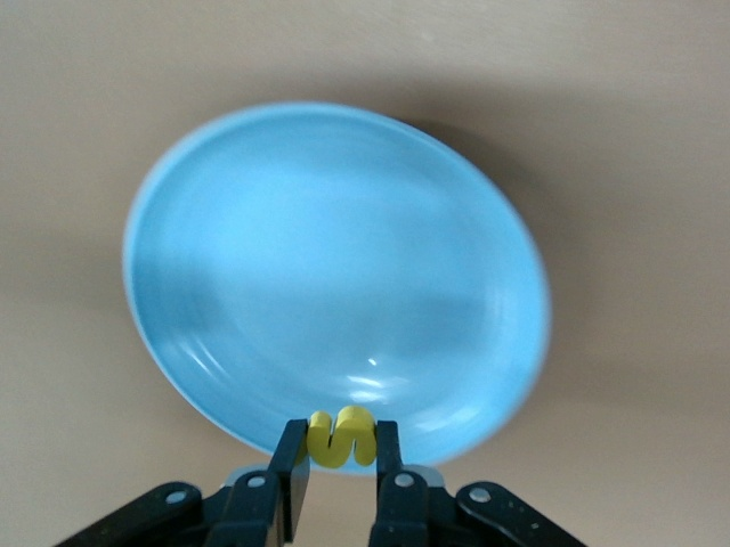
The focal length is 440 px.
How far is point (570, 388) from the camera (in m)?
0.233
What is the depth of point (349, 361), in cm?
23.6
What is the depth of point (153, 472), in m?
0.316
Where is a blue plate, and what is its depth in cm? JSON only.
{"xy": [323, 261], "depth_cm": 21.2}
